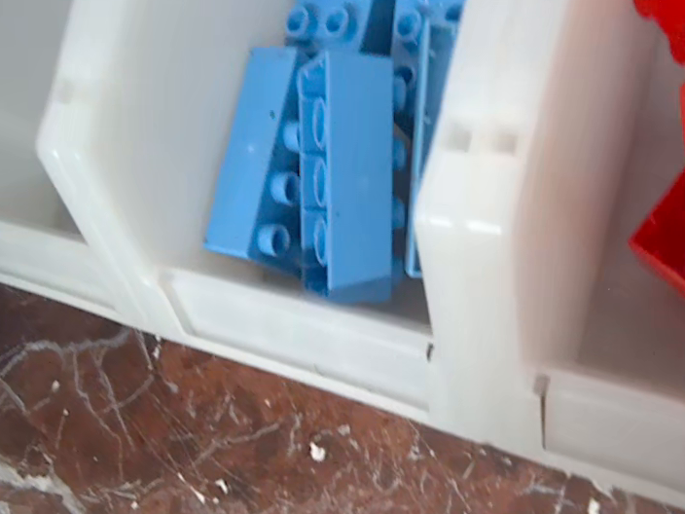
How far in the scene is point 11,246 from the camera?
0.266 meters

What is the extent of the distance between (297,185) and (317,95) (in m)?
0.027

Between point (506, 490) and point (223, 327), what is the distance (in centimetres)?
9.7

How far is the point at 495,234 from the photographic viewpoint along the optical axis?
121mm

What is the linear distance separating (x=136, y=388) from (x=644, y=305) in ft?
0.649

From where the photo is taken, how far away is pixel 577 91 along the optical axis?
136 millimetres

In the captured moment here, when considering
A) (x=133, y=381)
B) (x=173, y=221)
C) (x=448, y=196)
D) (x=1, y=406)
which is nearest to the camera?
(x=448, y=196)

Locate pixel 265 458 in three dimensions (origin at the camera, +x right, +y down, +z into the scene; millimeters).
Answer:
(-27, 68, 234)

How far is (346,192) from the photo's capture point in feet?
0.618

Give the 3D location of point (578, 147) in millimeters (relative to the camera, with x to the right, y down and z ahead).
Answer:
(52, -22, 143)

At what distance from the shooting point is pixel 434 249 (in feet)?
0.433

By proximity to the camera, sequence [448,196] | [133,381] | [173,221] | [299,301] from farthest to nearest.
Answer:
[133,381] > [173,221] > [299,301] > [448,196]

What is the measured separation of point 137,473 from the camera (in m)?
0.265

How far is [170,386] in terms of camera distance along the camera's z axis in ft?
0.871

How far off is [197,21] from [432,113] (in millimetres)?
76

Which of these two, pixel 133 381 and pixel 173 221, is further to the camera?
pixel 133 381

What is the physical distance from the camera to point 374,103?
189 mm

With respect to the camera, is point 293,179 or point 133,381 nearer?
point 293,179

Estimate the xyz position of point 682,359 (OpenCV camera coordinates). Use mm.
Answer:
(91, 25, 163)

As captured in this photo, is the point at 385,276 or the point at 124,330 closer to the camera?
the point at 385,276

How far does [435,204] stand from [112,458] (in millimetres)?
201

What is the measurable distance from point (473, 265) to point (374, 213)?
0.216ft

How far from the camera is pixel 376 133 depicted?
0.623 ft
